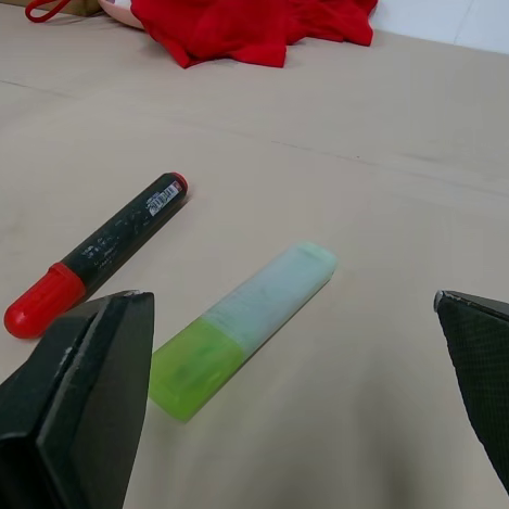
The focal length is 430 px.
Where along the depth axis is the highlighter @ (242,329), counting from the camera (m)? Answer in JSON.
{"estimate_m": 0.17}
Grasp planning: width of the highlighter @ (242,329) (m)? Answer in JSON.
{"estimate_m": 0.03}
